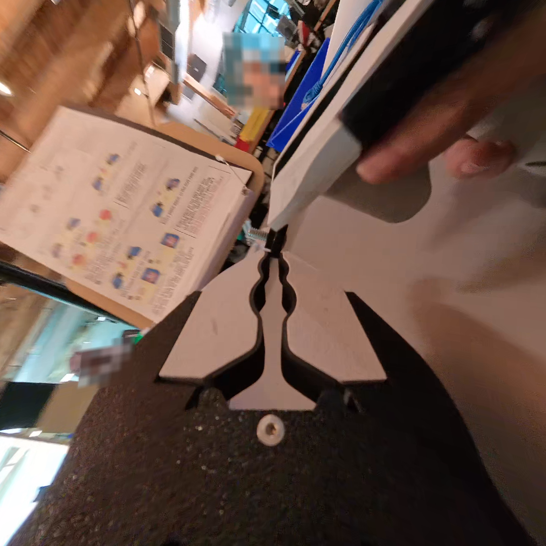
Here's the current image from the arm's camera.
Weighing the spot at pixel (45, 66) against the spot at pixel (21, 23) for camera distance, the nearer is the spot at pixel (21, 23).
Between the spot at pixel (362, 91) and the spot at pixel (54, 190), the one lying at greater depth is the spot at pixel (54, 190).
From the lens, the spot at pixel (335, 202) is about 319 millimetres away.
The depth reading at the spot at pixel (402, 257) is 182 millimetres.
